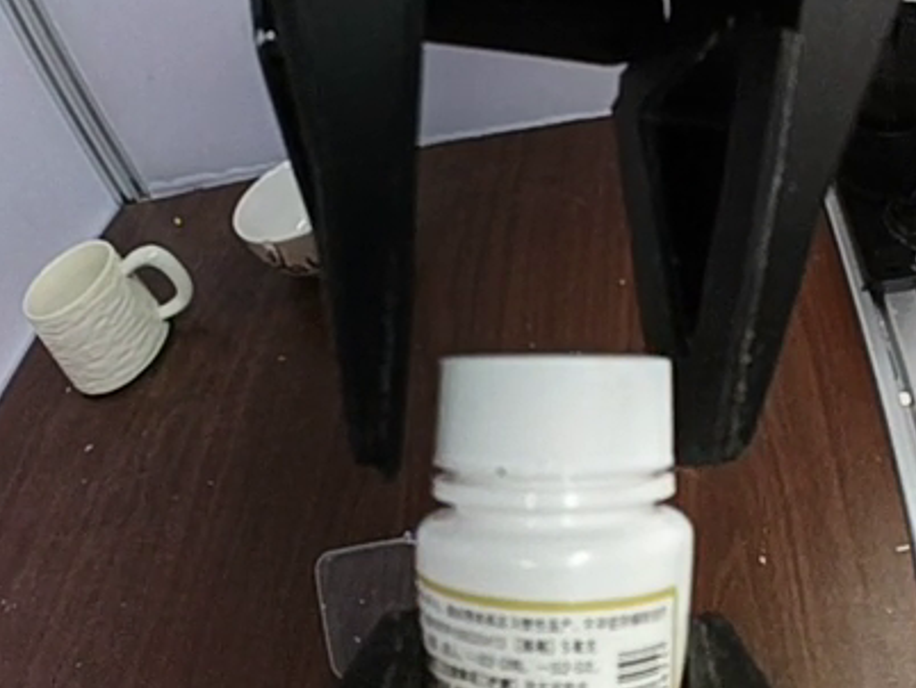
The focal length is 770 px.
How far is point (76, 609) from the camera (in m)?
0.389
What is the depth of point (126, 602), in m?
0.389
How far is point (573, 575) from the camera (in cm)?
7.3
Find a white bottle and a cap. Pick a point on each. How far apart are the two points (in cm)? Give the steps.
White bottle: pixel (557, 557), depth ~ 7.3 cm
Cap: pixel (552, 415), depth ~ 7.8 cm
Difference across the image ~ 1.4 cm
Depth difference = 7.8 - 7.3 = 0.5 cm
Distance = sqrt(difference across the image**2 + depth difference**2) = sqrt(1.4**2 + 0.5**2) = 1.5 cm
